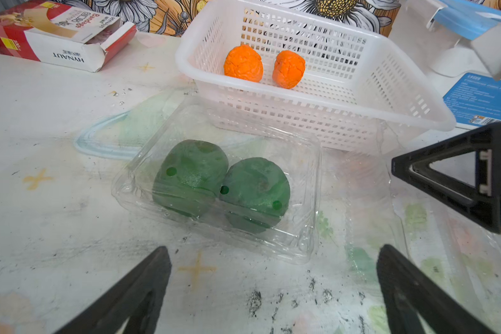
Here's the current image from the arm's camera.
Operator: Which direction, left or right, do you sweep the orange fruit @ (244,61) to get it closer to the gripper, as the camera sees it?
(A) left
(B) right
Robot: (B)
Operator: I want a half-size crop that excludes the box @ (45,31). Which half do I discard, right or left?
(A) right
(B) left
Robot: (B)
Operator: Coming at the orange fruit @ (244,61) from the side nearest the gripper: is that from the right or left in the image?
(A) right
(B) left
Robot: (A)
